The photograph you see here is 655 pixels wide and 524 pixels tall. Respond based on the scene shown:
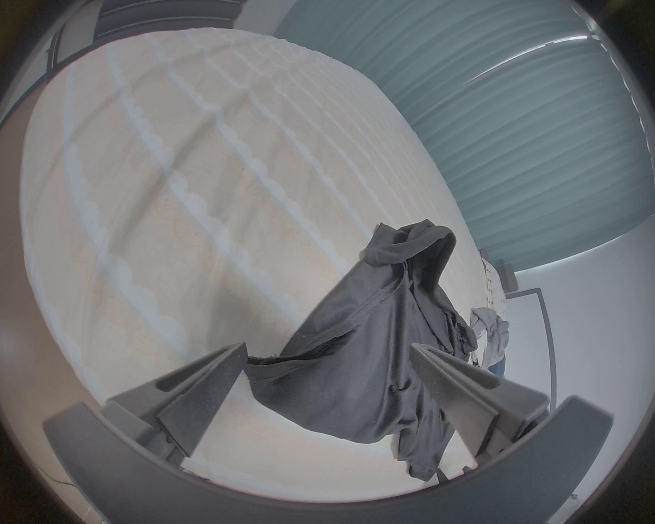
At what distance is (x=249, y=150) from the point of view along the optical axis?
6.34 inches

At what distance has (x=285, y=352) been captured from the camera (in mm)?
133

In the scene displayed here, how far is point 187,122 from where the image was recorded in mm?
120

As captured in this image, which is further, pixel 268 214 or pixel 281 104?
pixel 281 104

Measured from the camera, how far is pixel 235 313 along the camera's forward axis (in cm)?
12.1

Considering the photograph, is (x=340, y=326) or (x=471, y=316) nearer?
(x=340, y=326)

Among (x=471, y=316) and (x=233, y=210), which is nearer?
(x=233, y=210)

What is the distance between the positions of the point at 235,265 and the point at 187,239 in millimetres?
42

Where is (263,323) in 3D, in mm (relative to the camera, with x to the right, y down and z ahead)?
(-50, 49, 132)

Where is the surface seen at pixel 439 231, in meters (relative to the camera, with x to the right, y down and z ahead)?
(0.128, -0.034, 0.178)

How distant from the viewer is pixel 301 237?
175 millimetres

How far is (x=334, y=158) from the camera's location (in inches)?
9.66

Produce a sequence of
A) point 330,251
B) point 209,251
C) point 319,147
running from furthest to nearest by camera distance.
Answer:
point 319,147, point 330,251, point 209,251

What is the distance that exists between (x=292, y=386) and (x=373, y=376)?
102mm

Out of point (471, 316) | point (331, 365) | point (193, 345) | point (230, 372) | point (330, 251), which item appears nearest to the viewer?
point (230, 372)

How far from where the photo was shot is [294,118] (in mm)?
219

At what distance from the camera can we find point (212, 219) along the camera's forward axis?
0.13m

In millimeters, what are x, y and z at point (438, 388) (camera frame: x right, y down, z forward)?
(51, 57, 61)

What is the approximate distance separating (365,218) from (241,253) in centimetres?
18.0

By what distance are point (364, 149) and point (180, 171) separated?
0.33 metres

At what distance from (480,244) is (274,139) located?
1.93 metres

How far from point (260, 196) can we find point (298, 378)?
166 millimetres

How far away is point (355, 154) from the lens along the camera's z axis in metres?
0.29
